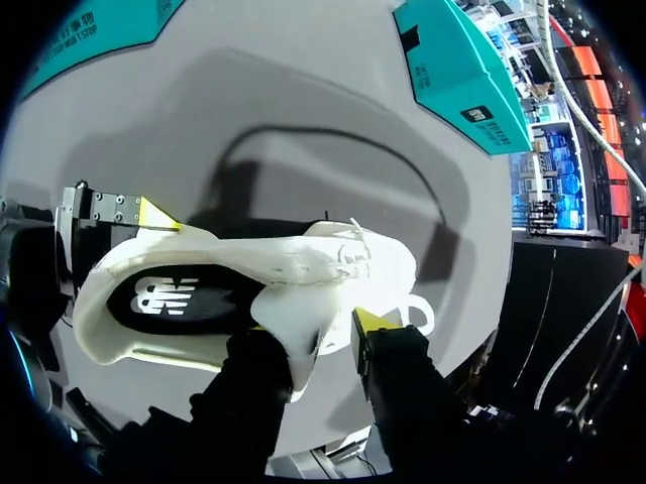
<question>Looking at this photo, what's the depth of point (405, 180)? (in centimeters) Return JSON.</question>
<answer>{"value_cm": 27.8}</answer>
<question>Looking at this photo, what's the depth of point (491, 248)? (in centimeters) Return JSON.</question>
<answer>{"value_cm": 45.8}</answer>
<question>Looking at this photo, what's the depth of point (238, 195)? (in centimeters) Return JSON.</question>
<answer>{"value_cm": 18.3}</answer>
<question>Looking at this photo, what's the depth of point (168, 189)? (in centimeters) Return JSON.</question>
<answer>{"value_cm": 15.0}</answer>
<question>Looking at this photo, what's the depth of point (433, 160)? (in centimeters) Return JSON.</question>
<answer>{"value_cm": 31.0}</answer>
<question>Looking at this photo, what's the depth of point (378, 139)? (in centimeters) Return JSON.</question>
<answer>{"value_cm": 25.3}</answer>
